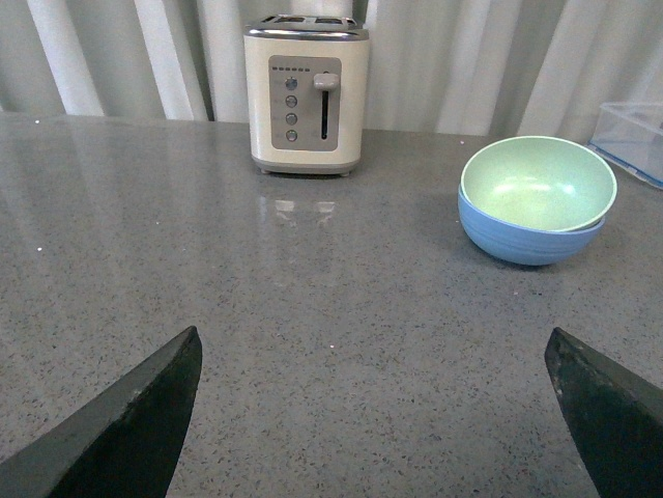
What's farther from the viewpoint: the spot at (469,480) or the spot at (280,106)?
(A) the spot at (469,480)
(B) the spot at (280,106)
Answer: B
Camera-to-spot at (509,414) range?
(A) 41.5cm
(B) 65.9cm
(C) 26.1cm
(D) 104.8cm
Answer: C
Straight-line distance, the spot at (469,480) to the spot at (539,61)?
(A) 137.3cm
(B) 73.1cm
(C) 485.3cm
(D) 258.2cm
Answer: B
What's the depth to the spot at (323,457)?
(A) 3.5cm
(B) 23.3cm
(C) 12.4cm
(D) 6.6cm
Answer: B
